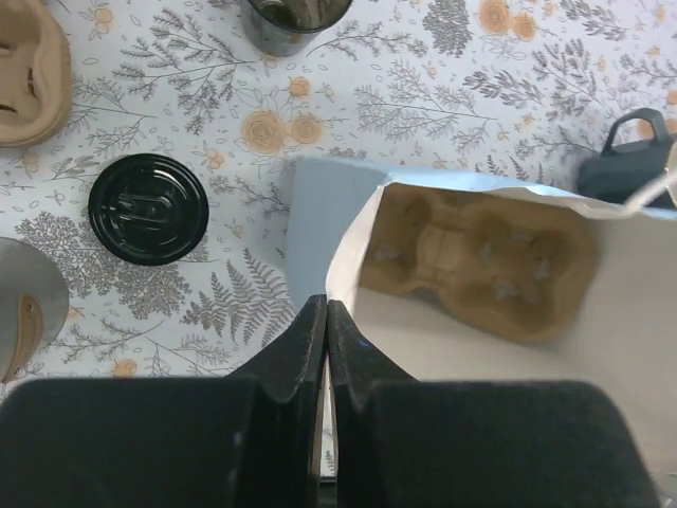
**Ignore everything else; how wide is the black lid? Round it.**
9cm

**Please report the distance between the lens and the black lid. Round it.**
34cm

